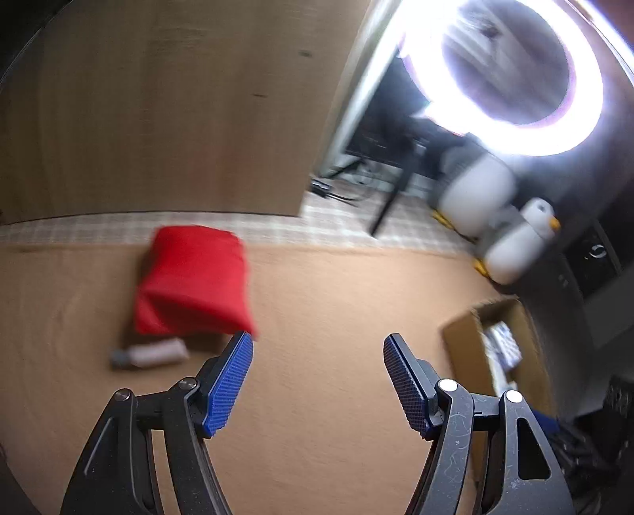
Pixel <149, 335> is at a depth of 18.4 cm.
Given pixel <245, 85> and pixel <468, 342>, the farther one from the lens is pixel <468, 342>.
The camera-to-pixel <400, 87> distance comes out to 27.3 cm.
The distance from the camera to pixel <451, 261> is 39.5 cm.
